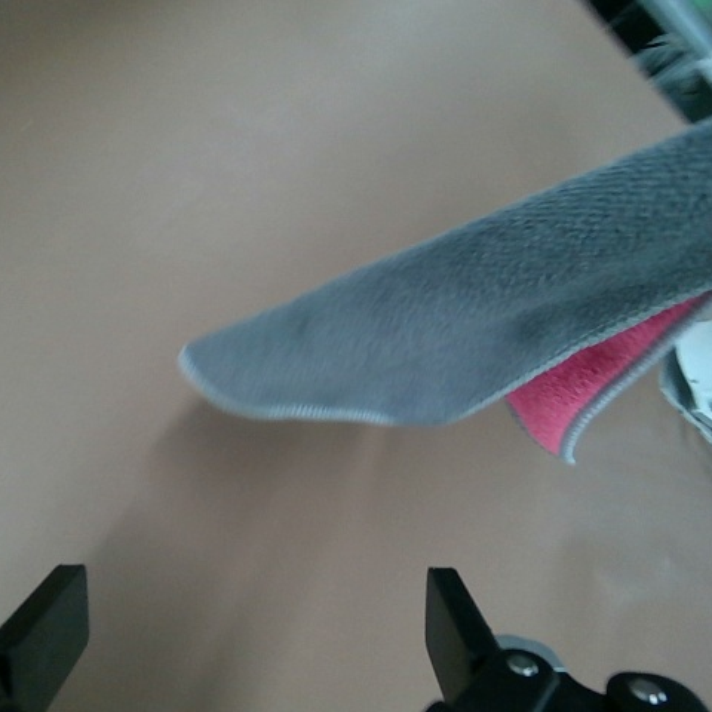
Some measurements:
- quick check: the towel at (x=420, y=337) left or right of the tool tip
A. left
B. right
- B.
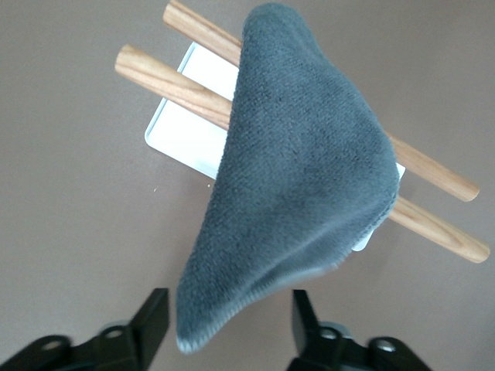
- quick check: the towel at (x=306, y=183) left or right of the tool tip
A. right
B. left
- A.
